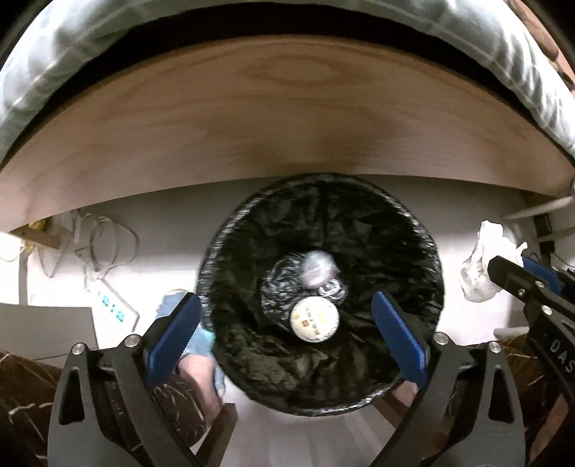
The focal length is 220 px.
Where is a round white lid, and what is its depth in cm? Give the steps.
Location: (314, 319)
Edges: (289, 319), (339, 319)
Size in pixels = 339 - 289 = 50 px
Actual size ≈ 9.1 cm
Depth = focal length · actual size / size in pixels = 220 · 9.1 / 50 = 40.0 cm
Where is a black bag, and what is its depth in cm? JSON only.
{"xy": [424, 251], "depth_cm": 22.8}
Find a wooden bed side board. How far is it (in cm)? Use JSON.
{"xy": [280, 119], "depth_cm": 15.7}
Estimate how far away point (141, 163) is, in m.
0.181
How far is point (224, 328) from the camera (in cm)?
22.0
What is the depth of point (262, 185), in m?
0.517
